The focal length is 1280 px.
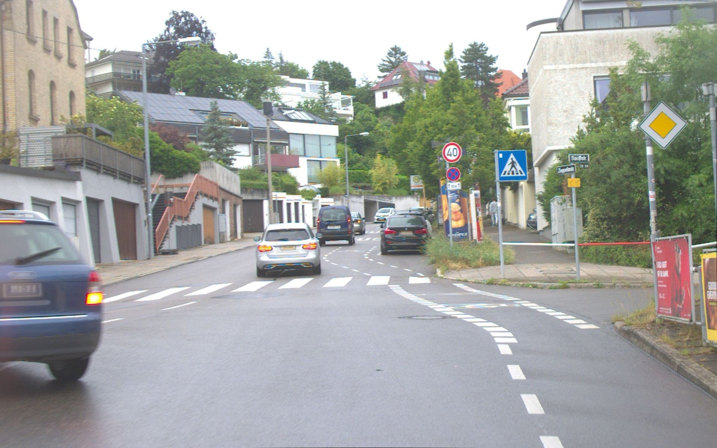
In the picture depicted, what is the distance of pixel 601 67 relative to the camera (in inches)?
1805

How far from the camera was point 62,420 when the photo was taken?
9009mm

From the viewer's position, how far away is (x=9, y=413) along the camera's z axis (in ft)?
30.8

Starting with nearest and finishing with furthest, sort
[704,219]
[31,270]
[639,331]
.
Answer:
[31,270]
[639,331]
[704,219]

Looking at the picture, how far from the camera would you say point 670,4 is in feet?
155

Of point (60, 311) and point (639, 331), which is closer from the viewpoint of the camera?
point (60, 311)

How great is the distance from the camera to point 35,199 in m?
36.8

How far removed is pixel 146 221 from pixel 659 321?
123 ft

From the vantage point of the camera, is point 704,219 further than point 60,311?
Yes

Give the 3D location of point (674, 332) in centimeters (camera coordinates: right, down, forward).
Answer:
(357, 125, 1433)

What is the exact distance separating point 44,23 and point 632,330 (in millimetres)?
43719

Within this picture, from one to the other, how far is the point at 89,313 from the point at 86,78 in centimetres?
5231

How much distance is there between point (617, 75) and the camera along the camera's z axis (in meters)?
45.9

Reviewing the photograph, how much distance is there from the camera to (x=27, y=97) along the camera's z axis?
5172 centimetres

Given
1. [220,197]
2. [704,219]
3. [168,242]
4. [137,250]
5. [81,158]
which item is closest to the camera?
[704,219]

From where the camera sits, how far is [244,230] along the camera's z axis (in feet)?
243

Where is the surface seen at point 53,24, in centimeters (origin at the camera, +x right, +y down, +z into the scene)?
(-1332, -855, 5631)

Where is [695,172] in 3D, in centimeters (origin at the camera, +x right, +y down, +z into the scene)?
(917, -126, 3454)

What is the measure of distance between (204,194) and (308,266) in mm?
28296

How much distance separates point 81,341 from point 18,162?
32801 millimetres

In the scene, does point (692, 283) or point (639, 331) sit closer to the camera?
point (692, 283)

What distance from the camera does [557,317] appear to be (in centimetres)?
1821

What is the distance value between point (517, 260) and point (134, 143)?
64.7 feet
